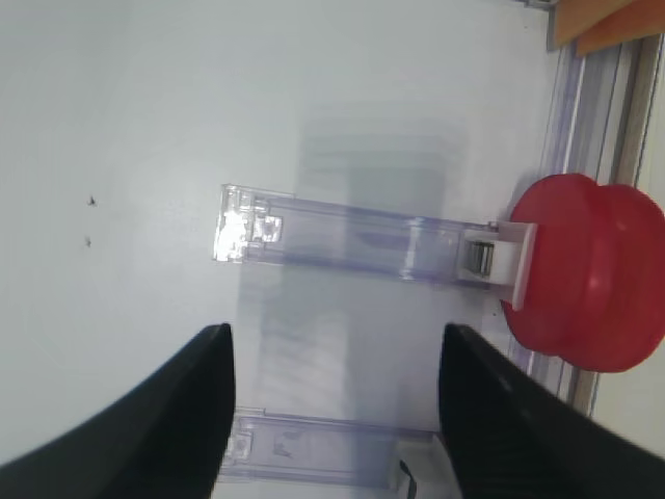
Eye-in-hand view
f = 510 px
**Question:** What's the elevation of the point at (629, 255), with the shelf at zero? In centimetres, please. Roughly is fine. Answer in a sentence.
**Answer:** Measured up from the shelf, the point at (629, 255) is at 7 cm.

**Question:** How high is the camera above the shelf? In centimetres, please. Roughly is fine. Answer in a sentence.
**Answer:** The camera is 26 cm above the shelf.

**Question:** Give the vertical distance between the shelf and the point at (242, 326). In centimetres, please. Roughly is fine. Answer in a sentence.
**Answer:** Relative to the shelf, the height of the point at (242, 326) is 0 cm.

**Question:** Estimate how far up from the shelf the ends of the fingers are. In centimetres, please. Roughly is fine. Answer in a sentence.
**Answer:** The fingertips are 14 cm off the shelf.

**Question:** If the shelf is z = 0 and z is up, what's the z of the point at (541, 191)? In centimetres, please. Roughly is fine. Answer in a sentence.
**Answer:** Measured up from the shelf, the point at (541, 191) is at 4 cm.

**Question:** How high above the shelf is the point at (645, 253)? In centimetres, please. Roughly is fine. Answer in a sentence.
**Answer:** Relative to the shelf, the height of the point at (645, 253) is 8 cm.

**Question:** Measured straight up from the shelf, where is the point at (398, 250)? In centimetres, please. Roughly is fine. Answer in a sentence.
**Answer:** Measured up from the shelf, the point at (398, 250) is at 0 cm.

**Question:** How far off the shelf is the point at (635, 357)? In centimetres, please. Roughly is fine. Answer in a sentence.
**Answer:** Relative to the shelf, the height of the point at (635, 357) is 7 cm.

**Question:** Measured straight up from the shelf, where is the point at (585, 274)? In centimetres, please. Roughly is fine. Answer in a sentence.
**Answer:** Relative to the shelf, the height of the point at (585, 274) is 8 cm.

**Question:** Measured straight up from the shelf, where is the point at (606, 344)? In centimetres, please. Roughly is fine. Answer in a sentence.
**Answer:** The point at (606, 344) is 7 cm above the shelf.

